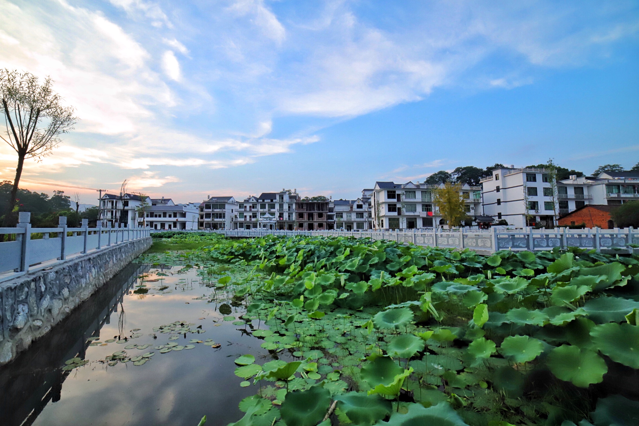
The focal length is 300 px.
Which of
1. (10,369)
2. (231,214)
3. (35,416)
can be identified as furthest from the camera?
(231,214)

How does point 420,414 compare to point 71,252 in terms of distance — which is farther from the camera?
point 71,252

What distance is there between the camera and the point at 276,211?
55331 millimetres

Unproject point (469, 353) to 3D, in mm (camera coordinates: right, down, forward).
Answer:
(1178, 1110, 2385)

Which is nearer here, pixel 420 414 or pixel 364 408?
pixel 420 414

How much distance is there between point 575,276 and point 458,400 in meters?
2.70

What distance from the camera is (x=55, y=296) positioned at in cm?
468

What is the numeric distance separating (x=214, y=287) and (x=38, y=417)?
16.5ft

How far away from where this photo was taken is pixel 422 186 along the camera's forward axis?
43214 mm

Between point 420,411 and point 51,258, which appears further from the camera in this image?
point 51,258

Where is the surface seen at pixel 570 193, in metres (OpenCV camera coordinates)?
(32.36, -2.45, 39.19)

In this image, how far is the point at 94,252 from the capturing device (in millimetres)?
7462

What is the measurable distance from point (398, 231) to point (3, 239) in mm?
14776

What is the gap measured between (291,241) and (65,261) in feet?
26.7

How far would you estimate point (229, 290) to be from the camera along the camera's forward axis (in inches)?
273

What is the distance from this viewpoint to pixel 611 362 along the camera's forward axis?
2.14 meters

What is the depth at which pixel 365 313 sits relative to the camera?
186 inches

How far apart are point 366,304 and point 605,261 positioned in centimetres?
549

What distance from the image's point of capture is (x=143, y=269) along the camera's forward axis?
1086 cm

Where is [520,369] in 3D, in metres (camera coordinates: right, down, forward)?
(1.70, 1.33, 2.57)

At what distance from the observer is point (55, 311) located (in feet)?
15.1

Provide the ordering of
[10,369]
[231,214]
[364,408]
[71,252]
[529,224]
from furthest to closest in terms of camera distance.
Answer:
[231,214], [529,224], [71,252], [10,369], [364,408]

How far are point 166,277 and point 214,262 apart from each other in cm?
352
